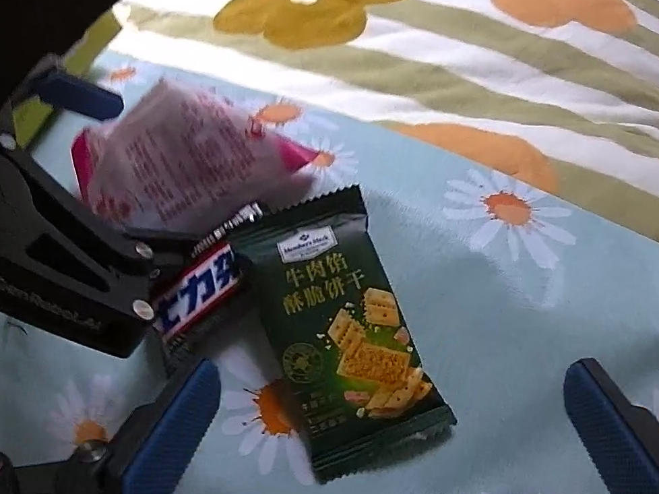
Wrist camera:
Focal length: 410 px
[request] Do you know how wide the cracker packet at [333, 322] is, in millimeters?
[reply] 46 millimeters
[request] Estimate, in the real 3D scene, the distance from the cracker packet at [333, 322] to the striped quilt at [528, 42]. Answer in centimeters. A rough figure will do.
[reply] 51 centimeters
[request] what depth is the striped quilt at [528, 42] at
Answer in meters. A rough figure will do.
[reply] 0.50 meters
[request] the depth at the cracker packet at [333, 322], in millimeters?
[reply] 140 millimeters
